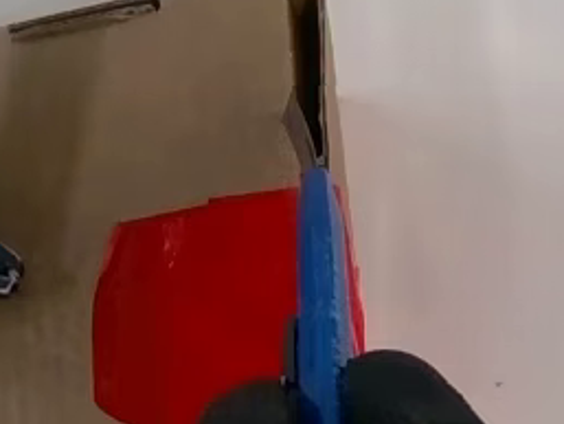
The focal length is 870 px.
<question>How far does the camera sit from the spot at x=306, y=330?</question>
<answer>3.7 inches.</answer>
<question>From this vantage point, how far off is the spot at x=51, y=383?</question>
<answer>6.0 inches.</answer>
<question>distance from camera to the spot at x=235, y=181?</question>
<answer>6.2 inches.</answer>
<question>Estimate depth: the spot at x=108, y=47.</question>
<answer>6.9 inches.</answer>
<question>What distance separates the spot at x=532, y=262 from the camera?</question>
<answer>8.6 inches.</answer>
